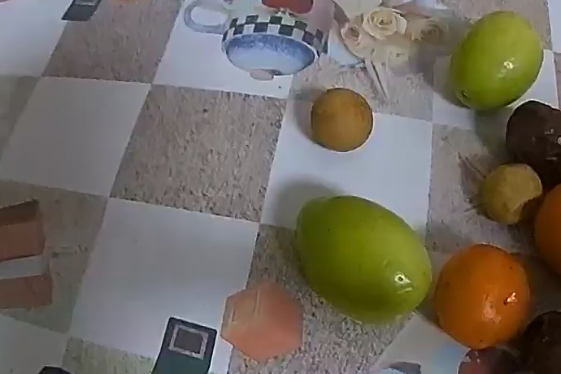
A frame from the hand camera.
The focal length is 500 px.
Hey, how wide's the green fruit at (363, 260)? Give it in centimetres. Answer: 5.1
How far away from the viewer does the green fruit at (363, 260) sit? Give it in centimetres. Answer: 15.9
